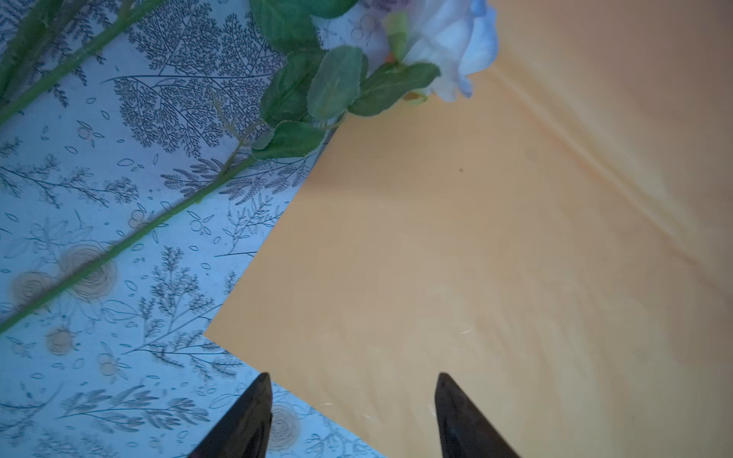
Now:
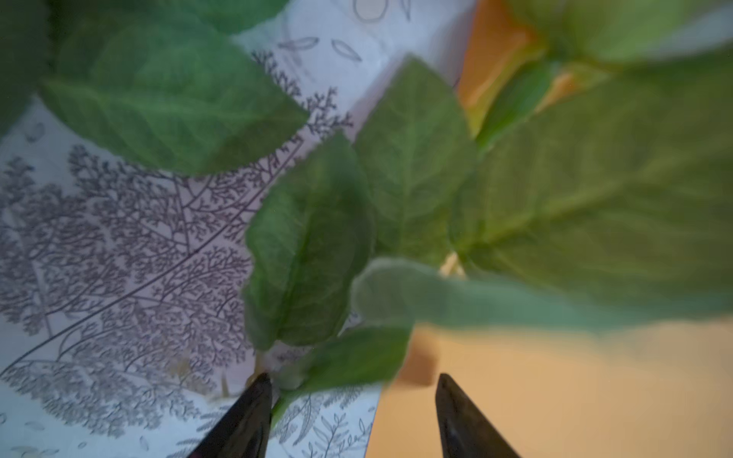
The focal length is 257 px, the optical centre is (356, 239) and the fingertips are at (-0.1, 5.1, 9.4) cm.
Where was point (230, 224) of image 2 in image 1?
[272, 74]
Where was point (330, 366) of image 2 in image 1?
[283, 144]
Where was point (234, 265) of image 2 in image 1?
[264, 91]
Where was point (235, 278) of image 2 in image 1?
[261, 96]
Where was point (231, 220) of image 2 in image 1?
[274, 73]
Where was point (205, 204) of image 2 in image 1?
[268, 61]
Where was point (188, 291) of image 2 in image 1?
[237, 90]
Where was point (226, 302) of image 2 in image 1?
[250, 105]
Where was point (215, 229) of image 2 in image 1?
[265, 72]
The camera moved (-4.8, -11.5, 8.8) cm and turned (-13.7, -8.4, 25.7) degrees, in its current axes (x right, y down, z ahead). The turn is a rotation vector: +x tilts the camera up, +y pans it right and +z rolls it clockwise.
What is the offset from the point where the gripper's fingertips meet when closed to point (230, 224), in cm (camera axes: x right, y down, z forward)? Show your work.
Match in image 1: (272, 74)
Lens distortion: small, but non-square pixels can throw off triangulation
Estimated depth ≈ 7.8 cm
Right of the camera = (x − centre x) × depth ÷ focal length = (230 − 356) × 7.8 ÷ 257 = -3.8 cm
Down from the camera = (y − centre y) × depth ÷ focal length = (224 − 239) × 7.8 ÷ 257 = -0.5 cm
From the fingertips = (right, down, depth) − fingertips = (-3.8, -0.5, 7.8) − (-0.1, 5.1, 9.4) = (-3.7, -5.6, -1.6) cm
Between the fingers? no
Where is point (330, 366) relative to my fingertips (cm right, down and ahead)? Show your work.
Match in image 1: (283, 144)
Lens distortion: small, but non-square pixels can throw off triangulation
Estimated depth ≈ 9.2 cm
Right of the camera ≈ -0.9 cm
Down from the camera ≈ 4.2 cm
From the fingertips = (right, down, depth) − fingertips = (-0.9, 4.2, 9.2) − (-0.1, 5.1, 9.4) = (-0.8, -0.9, -0.2) cm
Between the fingers? yes
